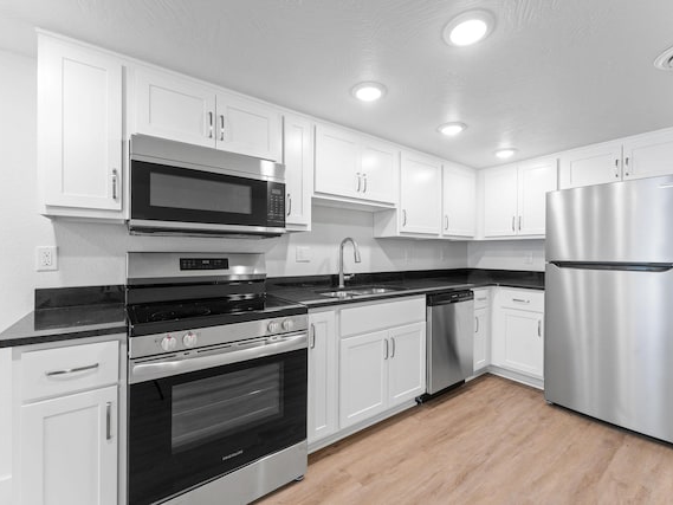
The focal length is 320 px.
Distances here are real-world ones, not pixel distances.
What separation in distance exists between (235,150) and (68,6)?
881mm

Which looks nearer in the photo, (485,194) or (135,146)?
(135,146)

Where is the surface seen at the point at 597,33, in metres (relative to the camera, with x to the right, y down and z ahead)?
(1.17, -0.98, 1.39)

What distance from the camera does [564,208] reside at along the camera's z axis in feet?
8.26

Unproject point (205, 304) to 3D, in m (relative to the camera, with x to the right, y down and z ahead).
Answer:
(-0.73, 0.29, 1.84)

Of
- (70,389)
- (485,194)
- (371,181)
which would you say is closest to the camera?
(70,389)

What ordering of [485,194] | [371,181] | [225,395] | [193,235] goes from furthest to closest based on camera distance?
[485,194]
[371,181]
[193,235]
[225,395]

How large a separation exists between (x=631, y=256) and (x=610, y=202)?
400mm

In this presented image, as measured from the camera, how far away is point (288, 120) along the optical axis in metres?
2.22

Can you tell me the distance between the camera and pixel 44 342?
130 centimetres

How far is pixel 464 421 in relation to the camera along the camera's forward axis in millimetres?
2418

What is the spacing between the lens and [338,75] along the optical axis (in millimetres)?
1812

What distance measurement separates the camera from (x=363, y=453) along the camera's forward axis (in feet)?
6.80

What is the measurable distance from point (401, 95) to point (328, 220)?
1176 millimetres

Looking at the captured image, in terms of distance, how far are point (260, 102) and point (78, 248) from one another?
1.35 meters

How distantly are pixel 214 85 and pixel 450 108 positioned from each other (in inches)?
59.1

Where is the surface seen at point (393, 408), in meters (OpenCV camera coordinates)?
(0.44, 1.19, 2.46)

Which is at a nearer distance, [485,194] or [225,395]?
[225,395]

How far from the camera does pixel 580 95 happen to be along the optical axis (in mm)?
1927

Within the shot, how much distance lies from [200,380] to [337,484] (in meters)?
0.97

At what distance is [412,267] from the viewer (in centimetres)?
351

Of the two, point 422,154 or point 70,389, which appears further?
point 422,154

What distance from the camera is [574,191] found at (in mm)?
2456
